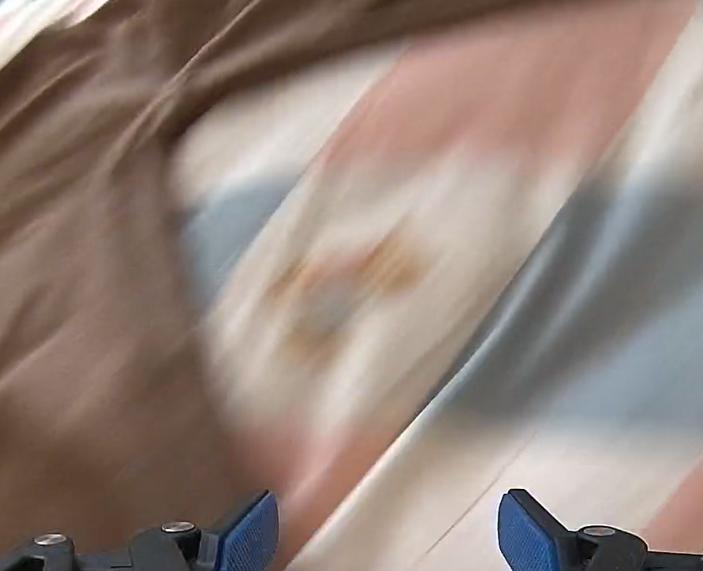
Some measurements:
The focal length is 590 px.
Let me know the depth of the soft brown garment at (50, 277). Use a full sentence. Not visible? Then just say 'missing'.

Seen from the camera, the soft brown garment at (50, 277) lies at a depth of 358 mm.

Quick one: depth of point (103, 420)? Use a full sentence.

In camera coordinates, point (103, 420) has a depth of 290 mm.

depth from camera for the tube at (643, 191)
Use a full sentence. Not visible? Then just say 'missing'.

missing

